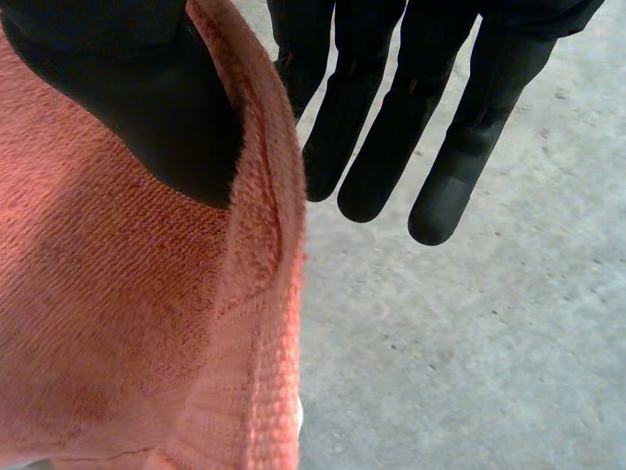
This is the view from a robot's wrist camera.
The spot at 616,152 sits 0.570 m from the camera.
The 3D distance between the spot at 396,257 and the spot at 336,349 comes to 0.206 m.
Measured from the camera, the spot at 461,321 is 0.666 m away.
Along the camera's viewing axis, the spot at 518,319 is 0.644 m out.
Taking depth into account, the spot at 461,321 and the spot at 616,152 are 0.343 m apart.
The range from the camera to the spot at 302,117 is 0.656 m.
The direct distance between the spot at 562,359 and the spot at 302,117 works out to 0.585 m.
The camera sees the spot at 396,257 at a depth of 0.669 m.
